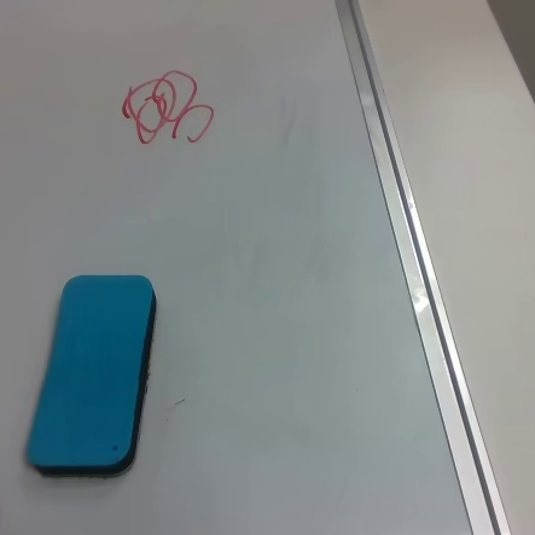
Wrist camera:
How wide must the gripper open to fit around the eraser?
Around 57 millimeters.
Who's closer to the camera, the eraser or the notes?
The eraser.
